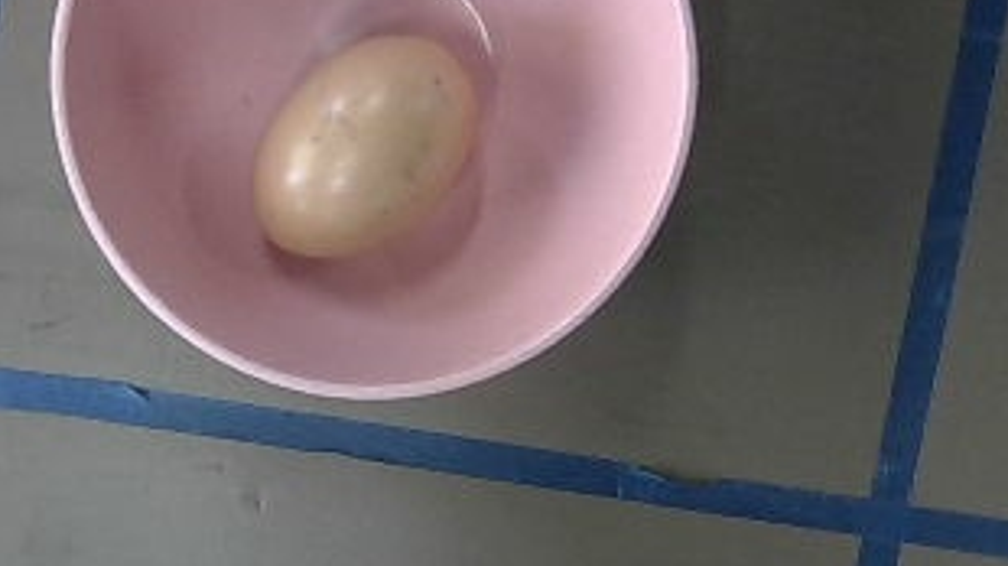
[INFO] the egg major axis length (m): 0.06
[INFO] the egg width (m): 0.04
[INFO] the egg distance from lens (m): 0.34
